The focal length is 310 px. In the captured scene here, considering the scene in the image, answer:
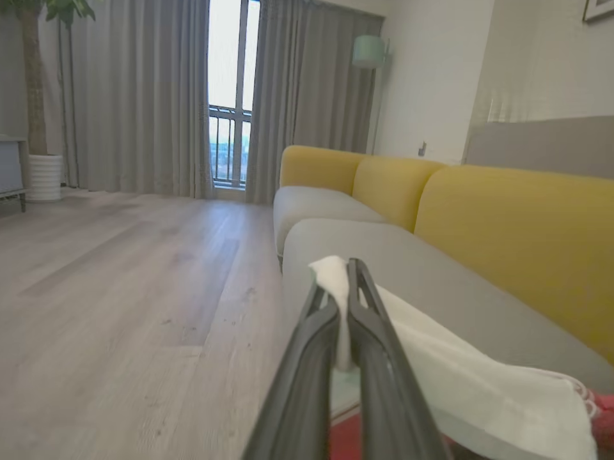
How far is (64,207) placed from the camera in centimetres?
246.6

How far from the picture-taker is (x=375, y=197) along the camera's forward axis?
1998 millimetres

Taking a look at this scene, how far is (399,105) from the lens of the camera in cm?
257.4

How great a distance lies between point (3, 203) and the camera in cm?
239.9

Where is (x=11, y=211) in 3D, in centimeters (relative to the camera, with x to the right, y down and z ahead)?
(-197.8, -12.6, 224.1)

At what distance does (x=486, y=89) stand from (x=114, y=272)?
202.0 centimetres

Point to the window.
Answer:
(233,63)

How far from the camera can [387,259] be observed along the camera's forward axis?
893 millimetres

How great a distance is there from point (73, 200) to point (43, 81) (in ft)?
3.32

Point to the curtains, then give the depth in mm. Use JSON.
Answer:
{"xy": [137, 96], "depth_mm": 3094}

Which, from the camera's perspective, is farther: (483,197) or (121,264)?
(121,264)

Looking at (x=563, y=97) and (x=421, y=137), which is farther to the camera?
(x=421, y=137)

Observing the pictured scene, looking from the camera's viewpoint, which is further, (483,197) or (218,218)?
(218,218)

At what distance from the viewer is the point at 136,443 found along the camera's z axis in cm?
67.0

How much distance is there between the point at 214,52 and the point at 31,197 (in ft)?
6.64

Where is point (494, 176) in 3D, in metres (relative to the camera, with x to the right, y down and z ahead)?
(0.648, -0.189, 1.024)

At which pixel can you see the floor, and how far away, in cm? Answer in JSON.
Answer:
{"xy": [92, 287], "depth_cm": 132.4}

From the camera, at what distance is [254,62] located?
3.24 m

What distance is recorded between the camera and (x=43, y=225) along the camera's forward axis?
6.599ft

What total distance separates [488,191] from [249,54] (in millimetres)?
3006
